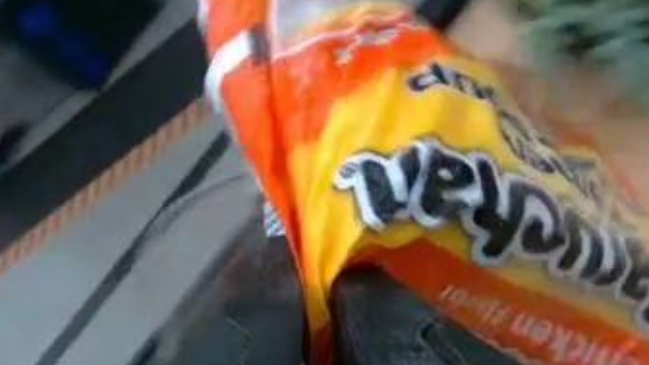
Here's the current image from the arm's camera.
Q: Find the real distance, not the image one, between the point at (584, 78) and the packet near (485, 240). Roughly is fine. Reply in plain English.
A: It comes to 0.28 m.
Q: Find the real distance, not the image one, between the point at (495, 26) and the point at (246, 296). Roughly is fine. Reply in plain English.
A: It comes to 0.36 m.
Q: Find the real distance, not the image one, between the point at (103, 211) and the point at (109, 68). Roughly is fine. Reply in plain English.
A: It comes to 0.66 m.
Q: Find the real distance, not the image one, between the point at (199, 184) and the point at (588, 298). Roughly is fine. Reply in plain English.
A: It comes to 1.70 m.
